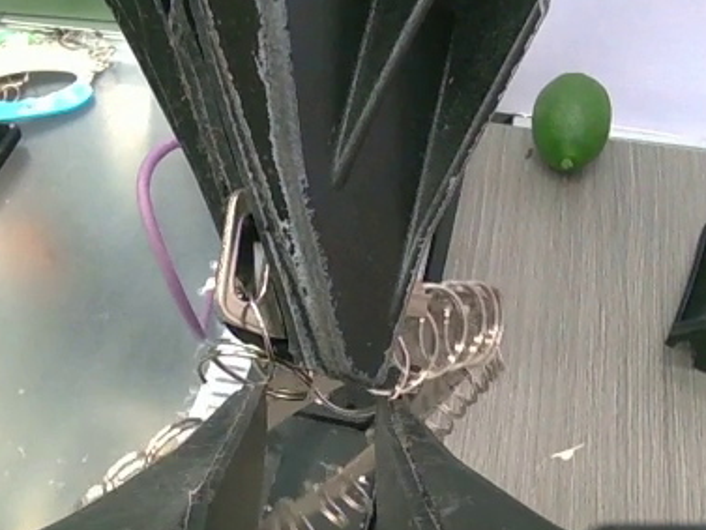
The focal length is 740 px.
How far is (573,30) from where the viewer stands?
2.228ft

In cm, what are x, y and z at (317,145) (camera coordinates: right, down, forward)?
(-0.6, -1.8, 11.5)

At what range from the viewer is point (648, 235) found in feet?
1.902

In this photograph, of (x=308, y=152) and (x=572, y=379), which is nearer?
(x=308, y=152)

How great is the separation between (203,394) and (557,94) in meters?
0.367

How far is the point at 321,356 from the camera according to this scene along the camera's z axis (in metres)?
0.124

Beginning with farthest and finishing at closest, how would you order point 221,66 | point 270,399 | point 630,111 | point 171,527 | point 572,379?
point 630,111 → point 572,379 → point 270,399 → point 221,66 → point 171,527

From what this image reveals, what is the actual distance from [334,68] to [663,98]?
667 millimetres

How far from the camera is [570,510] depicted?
1.411 ft

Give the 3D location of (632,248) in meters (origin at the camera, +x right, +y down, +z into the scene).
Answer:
(0.214, -0.012, 0.571)

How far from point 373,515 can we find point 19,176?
0.424 meters

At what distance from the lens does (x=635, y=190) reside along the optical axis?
0.614m

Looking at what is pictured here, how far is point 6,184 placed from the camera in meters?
0.624

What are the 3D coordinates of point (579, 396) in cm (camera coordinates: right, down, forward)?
(14.9, 8.7, 48.3)

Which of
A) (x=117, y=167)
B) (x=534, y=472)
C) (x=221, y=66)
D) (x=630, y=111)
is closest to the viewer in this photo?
(x=221, y=66)

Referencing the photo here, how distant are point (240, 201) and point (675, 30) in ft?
2.114

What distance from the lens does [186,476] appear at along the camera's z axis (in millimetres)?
95

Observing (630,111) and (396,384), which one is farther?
(630,111)

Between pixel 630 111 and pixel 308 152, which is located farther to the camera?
pixel 630 111

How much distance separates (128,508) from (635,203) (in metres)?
0.585

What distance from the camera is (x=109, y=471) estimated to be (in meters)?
0.446

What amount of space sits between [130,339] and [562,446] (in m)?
0.302

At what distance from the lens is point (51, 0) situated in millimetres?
780
